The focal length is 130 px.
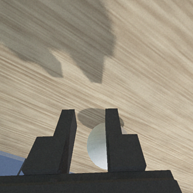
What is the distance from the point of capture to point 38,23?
121 millimetres

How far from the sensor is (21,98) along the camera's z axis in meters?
0.216

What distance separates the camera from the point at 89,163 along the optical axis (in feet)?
1.364

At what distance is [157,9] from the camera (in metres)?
0.094

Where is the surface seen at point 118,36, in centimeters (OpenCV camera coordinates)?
(2.0, -5.3, 11.5)

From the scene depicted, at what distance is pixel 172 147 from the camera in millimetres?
253

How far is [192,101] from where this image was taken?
15.6cm

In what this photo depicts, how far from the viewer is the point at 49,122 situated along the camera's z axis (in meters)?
0.262

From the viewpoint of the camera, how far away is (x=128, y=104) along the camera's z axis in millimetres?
181

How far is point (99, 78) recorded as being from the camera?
0.513 feet

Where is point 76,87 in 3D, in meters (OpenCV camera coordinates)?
(-0.025, -0.012, 0.175)

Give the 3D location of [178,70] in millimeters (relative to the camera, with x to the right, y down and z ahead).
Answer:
(83, -27, 129)
